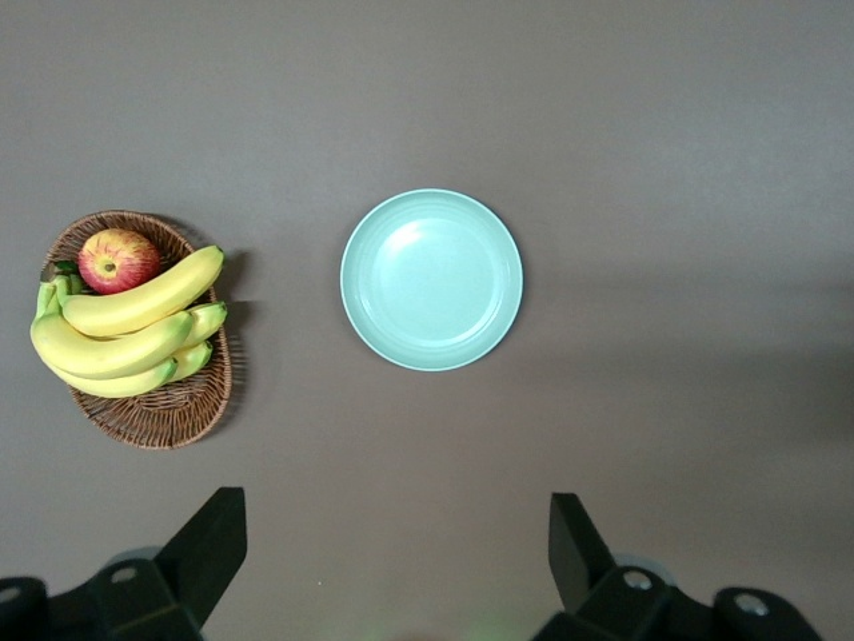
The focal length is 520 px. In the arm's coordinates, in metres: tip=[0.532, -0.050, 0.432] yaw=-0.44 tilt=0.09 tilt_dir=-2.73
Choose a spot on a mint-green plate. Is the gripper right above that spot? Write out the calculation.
Mint-green plate: pixel (431, 266)
Where the gripper would land: (444, 322)
Offset right in the picture ≈ -0.014 m
Offset up in the picture ≈ 0.064 m
Picture right, in the arm's axes = (cos(yaw), sin(yaw)) = (cos(-0.44), sin(-0.44)) = (0.905, -0.426)
Picture up, in the arm's axes = (-sin(yaw), cos(yaw)) = (0.426, 0.905)
Move = offset right × picture right + offset up × picture up = -0.014 × (0.905, -0.426) + 0.064 × (0.426, 0.905) = (0.015, 0.064) m
Goal = tip + move = (0.532, -0.050) + (0.015, 0.064) = (0.547, 0.014) m
Length of the move = √(0.015² + 0.064²) = 0.066 m
Lined up (within 0.02 m)? 0.066 ≥ 0.02, so no
